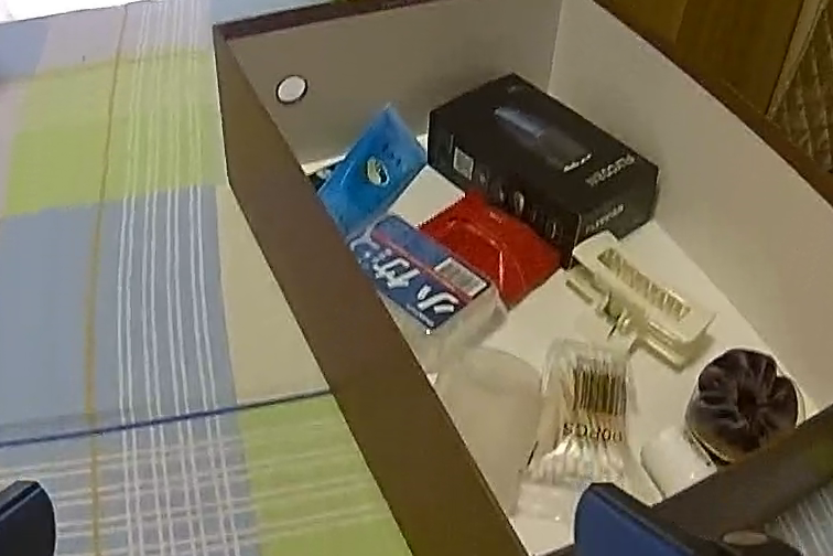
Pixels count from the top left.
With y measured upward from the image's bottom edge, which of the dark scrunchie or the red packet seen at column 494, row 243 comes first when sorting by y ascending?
the dark scrunchie
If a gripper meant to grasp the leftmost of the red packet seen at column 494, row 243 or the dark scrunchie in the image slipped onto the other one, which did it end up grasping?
the dark scrunchie
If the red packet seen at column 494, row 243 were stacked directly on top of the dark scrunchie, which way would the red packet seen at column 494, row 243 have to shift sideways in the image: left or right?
right
